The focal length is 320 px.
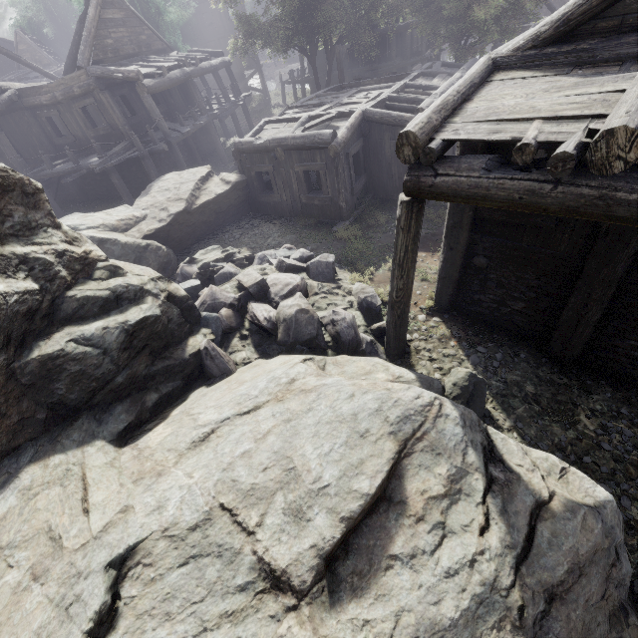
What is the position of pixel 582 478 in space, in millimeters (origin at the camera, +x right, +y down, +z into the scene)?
(3442, 2089, 4164)

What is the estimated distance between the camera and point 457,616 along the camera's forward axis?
124 inches

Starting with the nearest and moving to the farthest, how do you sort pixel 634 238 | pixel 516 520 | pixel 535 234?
pixel 516 520 < pixel 634 238 < pixel 535 234

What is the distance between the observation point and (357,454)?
394 cm

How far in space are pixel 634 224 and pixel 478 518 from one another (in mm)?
3532

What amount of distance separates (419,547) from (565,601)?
5.57ft

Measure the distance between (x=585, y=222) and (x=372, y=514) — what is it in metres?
5.54

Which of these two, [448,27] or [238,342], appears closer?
[238,342]

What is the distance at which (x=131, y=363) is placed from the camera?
557 cm

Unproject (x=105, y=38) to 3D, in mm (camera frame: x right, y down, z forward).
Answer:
(-10479, -13752, 15633)

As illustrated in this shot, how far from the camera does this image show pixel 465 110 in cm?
450

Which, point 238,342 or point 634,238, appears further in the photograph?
point 238,342

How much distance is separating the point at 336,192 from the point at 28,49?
4457 cm

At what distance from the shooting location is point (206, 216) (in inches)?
501

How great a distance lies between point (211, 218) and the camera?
42.8ft

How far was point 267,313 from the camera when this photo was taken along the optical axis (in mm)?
6984

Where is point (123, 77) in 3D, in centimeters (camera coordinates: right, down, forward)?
(-874, -1078, 1423)

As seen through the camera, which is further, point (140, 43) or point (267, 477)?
point (140, 43)

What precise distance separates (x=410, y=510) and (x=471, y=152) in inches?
226

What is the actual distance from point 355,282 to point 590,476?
6.23 meters

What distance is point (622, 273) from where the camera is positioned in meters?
5.05

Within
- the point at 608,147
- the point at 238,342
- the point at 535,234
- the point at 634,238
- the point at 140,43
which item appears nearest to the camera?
the point at 608,147

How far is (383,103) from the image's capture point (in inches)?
500
